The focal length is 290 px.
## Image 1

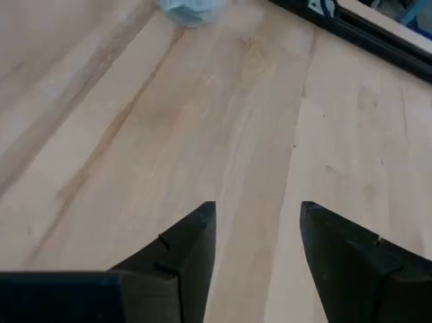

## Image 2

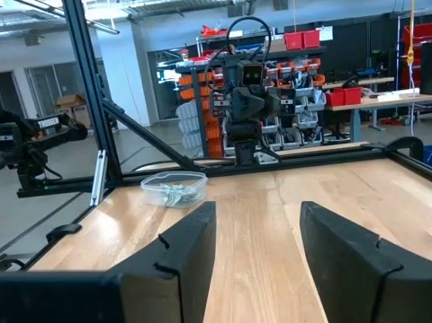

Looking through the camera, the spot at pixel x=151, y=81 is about 535.8 centimeters away.
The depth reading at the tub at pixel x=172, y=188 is 62.1 centimeters.
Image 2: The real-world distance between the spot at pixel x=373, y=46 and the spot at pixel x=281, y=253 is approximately 427.6 centimeters.
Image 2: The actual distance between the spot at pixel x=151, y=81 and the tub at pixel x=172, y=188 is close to 508.4 centimeters.
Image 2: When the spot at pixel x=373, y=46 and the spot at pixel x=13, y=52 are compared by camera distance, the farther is the spot at pixel x=13, y=52.
